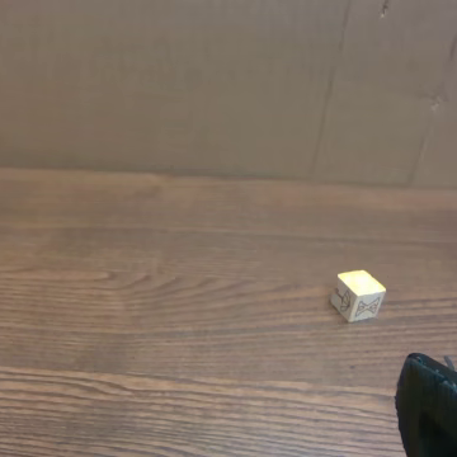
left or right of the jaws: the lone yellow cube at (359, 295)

Right.

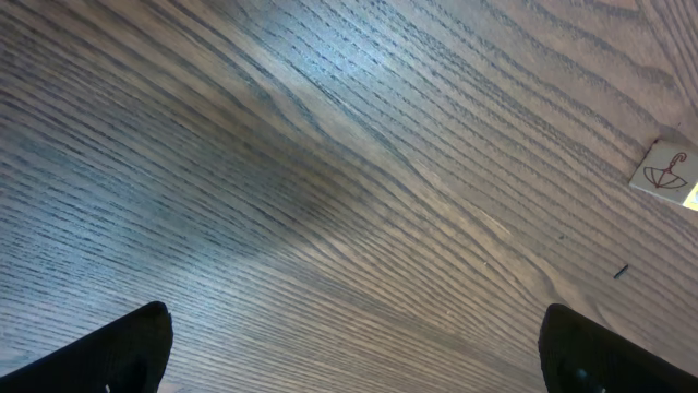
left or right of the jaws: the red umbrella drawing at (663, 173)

Right.

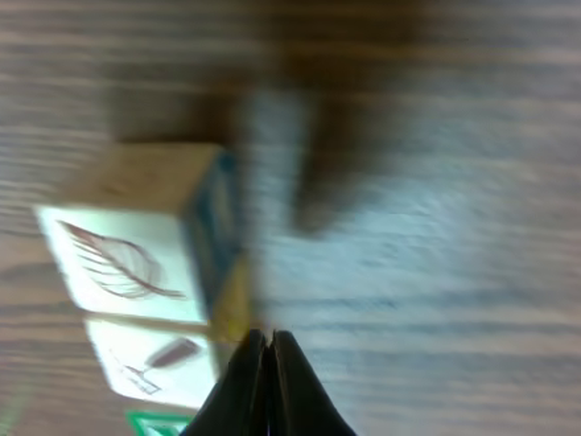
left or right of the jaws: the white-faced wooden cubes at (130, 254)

Left.

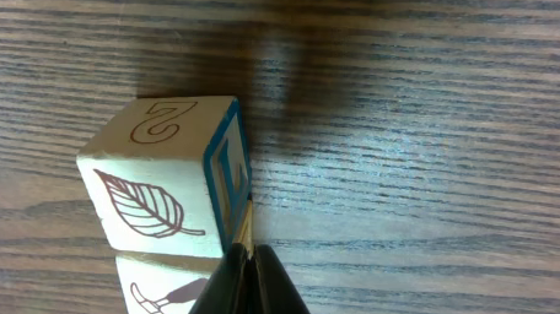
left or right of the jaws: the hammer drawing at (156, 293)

Left.

